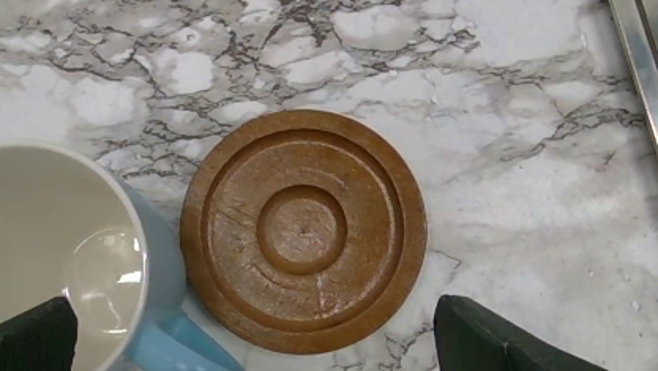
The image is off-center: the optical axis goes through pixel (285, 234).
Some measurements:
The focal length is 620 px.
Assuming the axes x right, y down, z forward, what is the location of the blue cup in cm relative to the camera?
[-10.3, -0.4, 24.1]
